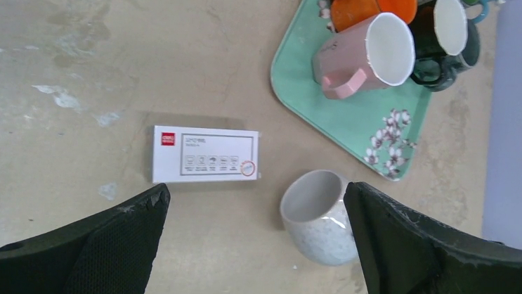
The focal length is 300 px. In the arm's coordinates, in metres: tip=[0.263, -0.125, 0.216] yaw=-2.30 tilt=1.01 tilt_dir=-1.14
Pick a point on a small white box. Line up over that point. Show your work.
Small white box: at (199, 154)
Spot straight below the gripper: (174, 172)
Gap right in the picture: about 0.024 m
Gap up in the picture: about 0.018 m
Picture right, in the arm's axes = (cos(yaw), sin(yaw)) = (cos(-2.30), sin(-2.30)) = (-0.666, -0.746)
Picture up, in the arm's axes = (-sin(yaw), cos(yaw)) = (0.746, -0.666)
Move = gap right * picture right + gap up * picture up = 0.024 * (-0.666, -0.746) + 0.018 * (0.746, -0.666) = (-0.003, -0.030) m
Target = tip + move = (0.263, -0.125) + (-0.003, -0.030) = (0.260, -0.155) m
Length of the move = sqrt((-0.003)^2 + (-0.030)^2) = 0.030 m
Lined up to begin with (within 0.02 m)? 0.030 >= 0.02, so no
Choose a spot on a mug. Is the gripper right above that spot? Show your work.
Mug: at (312, 210)
Spot straight below the gripper: (174, 172)
Gap right in the picture: about 0.129 m
Gap up in the picture: about -0.040 m
Picture right, in the arm's axes = (cos(yaw), sin(yaw)) = (cos(-2.30), sin(-2.30)) = (-0.666, -0.746)
Picture up, in the arm's axes = (-sin(yaw), cos(yaw)) = (0.746, -0.666)
Move = gap right * picture right + gap up * picture up = 0.129 * (-0.666, -0.746) + (-0.040) * (0.746, -0.666) = (-0.116, -0.070) m
Target = tip + move = (0.263, -0.125) + (-0.116, -0.070) = (0.147, -0.195) m
Length of the move = sqrt((-0.116)^2 + (-0.070)^2) = 0.135 m
Lined up (within 0.02 m)? 0.135 >= 0.02, so no
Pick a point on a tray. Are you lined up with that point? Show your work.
Tray: at (370, 122)
Spot straight below the gripper: (174, 172)
Gap right in the picture: about 0.310 m
Gap up in the picture: about 0.070 m
Picture right, in the arm's axes = (cos(yaw), sin(yaw)) = (cos(-2.30), sin(-2.30)) = (-0.666, -0.746)
Picture up, in the arm's axes = (-sin(yaw), cos(yaw)) = (0.746, -0.666)
Move = gap right * picture right + gap up * picture up = 0.310 * (-0.666, -0.746) + 0.070 * (0.746, -0.666) = (-0.154, -0.278) m
Target = tip + move = (0.263, -0.125) + (-0.154, -0.278) = (0.109, -0.403) m
Length of the move = sqrt((-0.154)^2 + (-0.278)^2) = 0.318 m
Lined up (within 0.02 m)? 0.318 >= 0.02, so no
